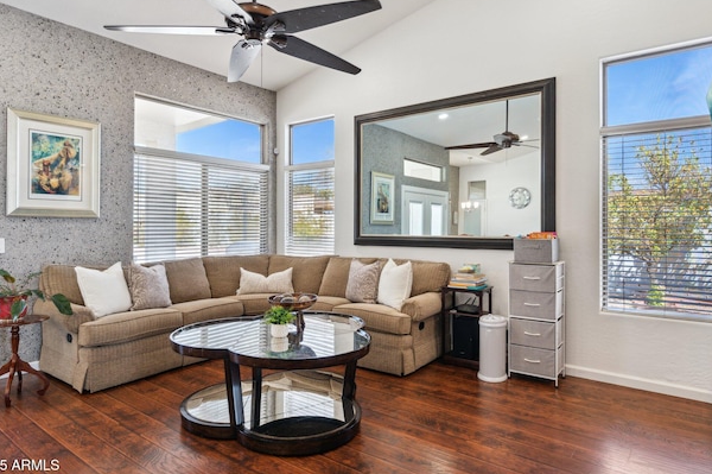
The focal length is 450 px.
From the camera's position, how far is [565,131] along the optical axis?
385cm

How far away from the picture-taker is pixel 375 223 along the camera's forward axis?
16.9 feet

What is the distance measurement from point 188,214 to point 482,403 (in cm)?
372

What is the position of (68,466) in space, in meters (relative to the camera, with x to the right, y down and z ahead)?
(-1.49, 1.19, 2.32)

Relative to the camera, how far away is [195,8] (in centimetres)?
401

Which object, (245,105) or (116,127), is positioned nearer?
(116,127)

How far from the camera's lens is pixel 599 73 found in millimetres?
3670

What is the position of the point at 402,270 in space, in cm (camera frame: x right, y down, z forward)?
(45, 32, 432)

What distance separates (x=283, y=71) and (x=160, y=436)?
4.31 metres

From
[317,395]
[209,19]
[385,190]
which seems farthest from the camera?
[385,190]

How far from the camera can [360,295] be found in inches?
176

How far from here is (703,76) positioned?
332cm

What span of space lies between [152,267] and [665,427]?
422 centimetres

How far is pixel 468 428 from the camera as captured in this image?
9.13 ft

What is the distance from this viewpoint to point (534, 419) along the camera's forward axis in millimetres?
2921

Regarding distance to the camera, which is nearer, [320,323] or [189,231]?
[320,323]

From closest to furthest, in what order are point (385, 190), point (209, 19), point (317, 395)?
point (317, 395) → point (209, 19) → point (385, 190)

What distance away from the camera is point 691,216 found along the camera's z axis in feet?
11.1

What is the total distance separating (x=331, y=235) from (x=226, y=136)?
182 cm

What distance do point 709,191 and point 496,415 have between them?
2273 mm

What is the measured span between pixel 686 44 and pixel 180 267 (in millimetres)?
4788

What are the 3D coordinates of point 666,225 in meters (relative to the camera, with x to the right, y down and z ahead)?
(2.39, -0.09, 3.48)

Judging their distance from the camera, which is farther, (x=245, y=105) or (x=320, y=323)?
(x=245, y=105)
